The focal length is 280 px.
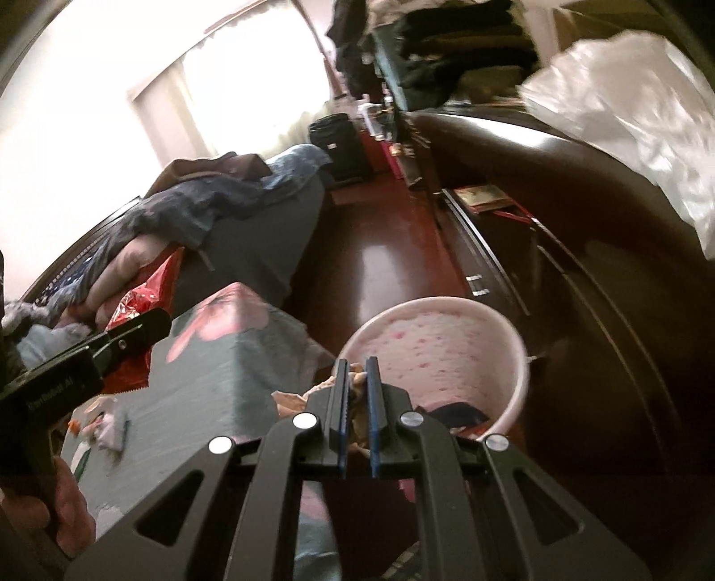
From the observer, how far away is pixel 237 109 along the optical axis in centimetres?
231.8

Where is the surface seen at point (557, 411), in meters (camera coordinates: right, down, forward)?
(0.262, 0.152, 0.271)

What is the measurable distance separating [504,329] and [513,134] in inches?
8.21

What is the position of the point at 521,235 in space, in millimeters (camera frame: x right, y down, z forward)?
(345, -131, 502)

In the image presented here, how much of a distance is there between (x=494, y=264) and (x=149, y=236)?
77.9 cm

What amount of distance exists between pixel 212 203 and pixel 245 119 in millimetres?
2550

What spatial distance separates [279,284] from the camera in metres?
1.027

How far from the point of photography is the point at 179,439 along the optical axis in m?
0.203

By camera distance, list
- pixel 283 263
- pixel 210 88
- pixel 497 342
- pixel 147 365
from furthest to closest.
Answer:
pixel 210 88
pixel 283 263
pixel 497 342
pixel 147 365

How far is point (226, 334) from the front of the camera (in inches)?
12.52

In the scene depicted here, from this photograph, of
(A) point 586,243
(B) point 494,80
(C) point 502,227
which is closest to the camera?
(A) point 586,243

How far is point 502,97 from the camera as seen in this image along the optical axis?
14.98 inches

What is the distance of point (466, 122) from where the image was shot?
31.8 centimetres

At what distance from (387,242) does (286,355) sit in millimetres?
1148

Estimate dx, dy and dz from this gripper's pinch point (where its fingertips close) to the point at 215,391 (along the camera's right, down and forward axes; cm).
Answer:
(-14.8, 6.0, 11.3)

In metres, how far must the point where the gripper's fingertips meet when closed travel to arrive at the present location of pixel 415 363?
0.317

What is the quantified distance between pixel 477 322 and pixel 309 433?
30.9cm

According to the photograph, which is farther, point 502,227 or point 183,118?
point 183,118

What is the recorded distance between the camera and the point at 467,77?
1.231ft

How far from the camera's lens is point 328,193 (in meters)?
2.036

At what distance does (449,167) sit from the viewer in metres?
0.749

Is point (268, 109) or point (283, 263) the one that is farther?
point (268, 109)

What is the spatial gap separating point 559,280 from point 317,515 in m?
0.319

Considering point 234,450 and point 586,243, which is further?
point 586,243

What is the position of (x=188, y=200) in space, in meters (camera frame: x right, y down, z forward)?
(-0.447, -0.253, 0.587)

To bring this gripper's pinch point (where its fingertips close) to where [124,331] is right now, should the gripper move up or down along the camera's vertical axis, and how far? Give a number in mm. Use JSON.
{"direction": "up", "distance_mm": 19}

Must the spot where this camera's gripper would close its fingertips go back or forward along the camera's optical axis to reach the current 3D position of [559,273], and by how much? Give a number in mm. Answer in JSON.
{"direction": "forward", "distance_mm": 83}
